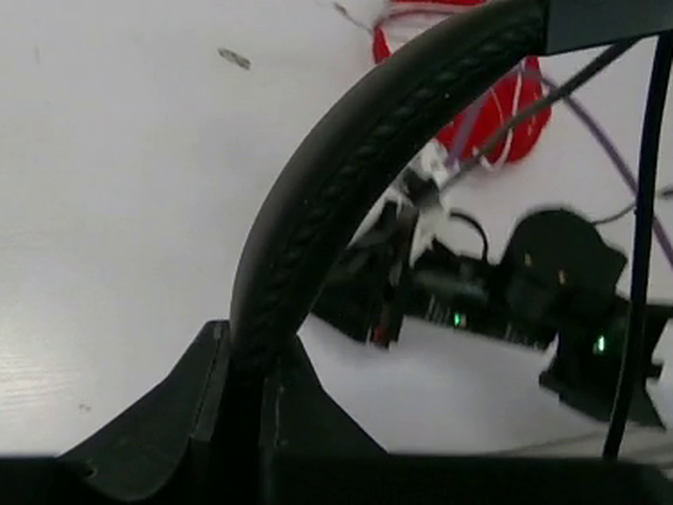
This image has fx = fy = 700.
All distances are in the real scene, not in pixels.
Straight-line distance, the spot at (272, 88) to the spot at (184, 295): 8.5 inches.
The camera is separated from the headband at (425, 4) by 28.3 inches.
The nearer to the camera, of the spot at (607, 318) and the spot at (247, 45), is the spot at (607, 318).
